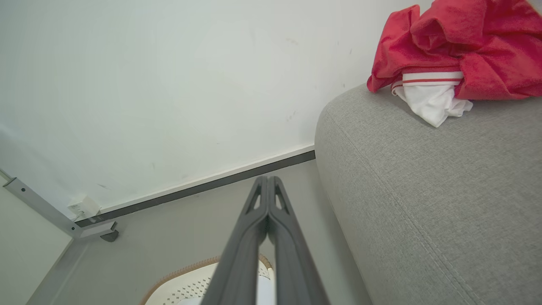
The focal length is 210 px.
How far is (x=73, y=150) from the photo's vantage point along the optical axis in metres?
0.749

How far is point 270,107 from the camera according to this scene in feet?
2.313

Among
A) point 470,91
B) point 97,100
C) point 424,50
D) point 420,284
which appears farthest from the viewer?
point 97,100

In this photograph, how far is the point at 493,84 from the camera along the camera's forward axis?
208mm

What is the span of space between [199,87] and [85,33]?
0.331m

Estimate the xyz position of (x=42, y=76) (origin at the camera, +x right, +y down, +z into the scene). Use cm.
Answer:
(-70.4, -28.4, 59.3)

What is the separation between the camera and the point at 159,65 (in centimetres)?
60.6

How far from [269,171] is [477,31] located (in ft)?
2.304

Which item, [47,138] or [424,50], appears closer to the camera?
[424,50]

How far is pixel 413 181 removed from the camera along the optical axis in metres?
0.227

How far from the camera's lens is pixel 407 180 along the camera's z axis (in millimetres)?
232

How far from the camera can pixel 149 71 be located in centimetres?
61.5

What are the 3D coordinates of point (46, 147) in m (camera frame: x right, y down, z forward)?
(-0.837, -0.078, 0.732)

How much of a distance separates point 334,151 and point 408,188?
159 mm

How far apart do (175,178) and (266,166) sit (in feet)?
1.248

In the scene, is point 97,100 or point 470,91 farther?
point 97,100

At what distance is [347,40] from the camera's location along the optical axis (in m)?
0.595
